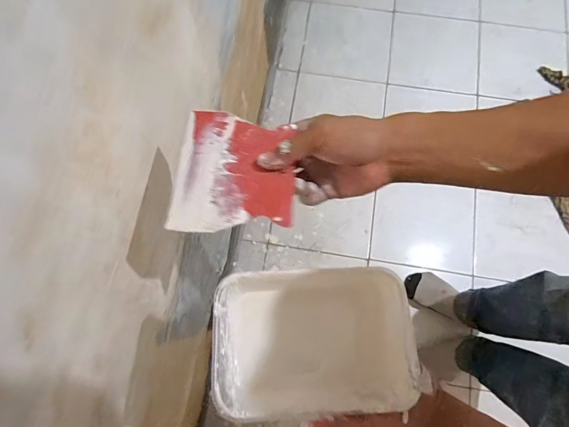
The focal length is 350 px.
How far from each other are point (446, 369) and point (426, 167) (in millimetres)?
840

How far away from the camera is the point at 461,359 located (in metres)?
0.892

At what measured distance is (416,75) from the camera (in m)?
1.301

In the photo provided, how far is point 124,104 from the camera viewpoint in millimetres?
319

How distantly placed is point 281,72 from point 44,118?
1012 mm

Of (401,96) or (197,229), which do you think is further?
(401,96)

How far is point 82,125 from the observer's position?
26.3cm

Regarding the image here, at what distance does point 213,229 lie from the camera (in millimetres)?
301

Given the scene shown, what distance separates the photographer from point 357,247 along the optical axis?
1012 millimetres

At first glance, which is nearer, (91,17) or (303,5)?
(91,17)

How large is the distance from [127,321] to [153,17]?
326mm

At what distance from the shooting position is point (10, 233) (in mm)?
212

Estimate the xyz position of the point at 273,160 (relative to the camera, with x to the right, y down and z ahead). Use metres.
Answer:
(-0.010, -0.048, 0.312)

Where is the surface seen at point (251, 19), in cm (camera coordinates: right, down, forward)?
(-8.0, -47.2, 84.8)

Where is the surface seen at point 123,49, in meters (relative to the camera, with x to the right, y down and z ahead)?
(-0.141, -0.144, 0.305)

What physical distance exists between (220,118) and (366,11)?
1.113m

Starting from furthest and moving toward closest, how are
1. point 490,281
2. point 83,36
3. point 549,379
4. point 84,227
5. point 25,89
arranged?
point 490,281, point 549,379, point 84,227, point 83,36, point 25,89

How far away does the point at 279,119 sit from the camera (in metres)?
1.183

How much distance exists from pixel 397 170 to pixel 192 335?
1.765 feet

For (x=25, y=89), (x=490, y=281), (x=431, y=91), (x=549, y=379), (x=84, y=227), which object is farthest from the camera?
(x=431, y=91)

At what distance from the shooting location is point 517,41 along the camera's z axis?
1.190m

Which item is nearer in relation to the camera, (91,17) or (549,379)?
(91,17)

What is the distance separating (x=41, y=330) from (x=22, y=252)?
0.068 m
